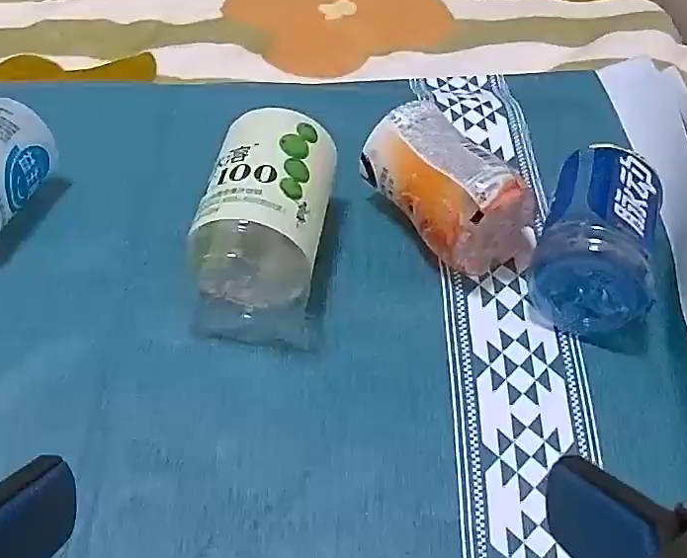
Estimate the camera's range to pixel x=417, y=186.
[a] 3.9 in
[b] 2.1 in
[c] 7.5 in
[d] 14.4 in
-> d
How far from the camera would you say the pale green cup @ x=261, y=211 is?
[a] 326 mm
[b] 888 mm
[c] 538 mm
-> a
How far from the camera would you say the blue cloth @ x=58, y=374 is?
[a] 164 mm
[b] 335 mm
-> b
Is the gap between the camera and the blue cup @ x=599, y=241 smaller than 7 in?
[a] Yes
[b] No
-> b
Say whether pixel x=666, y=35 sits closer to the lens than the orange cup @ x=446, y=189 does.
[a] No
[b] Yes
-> a
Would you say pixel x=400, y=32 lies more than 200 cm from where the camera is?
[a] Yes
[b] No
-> b
